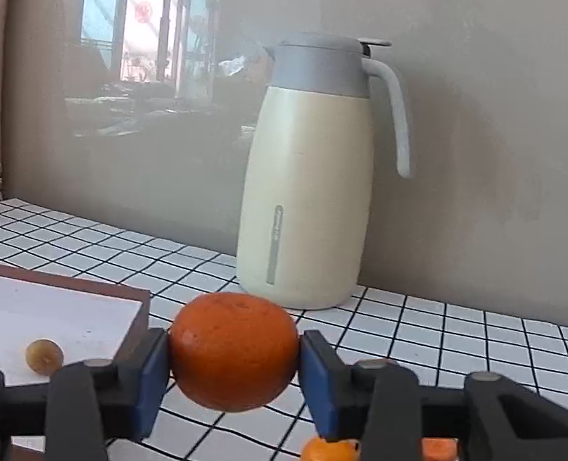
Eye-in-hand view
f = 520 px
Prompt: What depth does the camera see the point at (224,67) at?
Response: 0.651 m

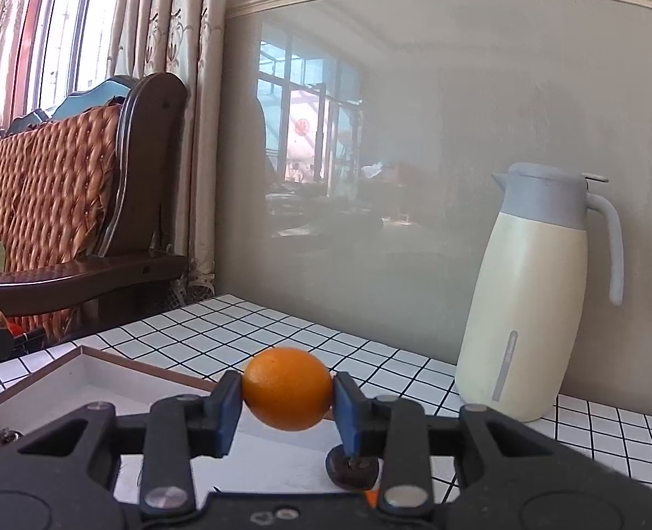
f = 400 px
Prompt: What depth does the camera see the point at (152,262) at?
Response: 0.645 m

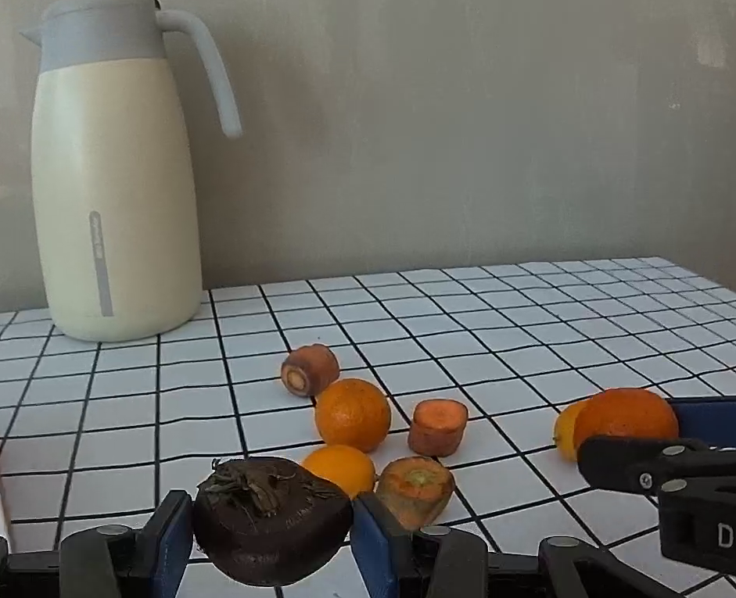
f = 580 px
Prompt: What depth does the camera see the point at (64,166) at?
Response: 0.377 m

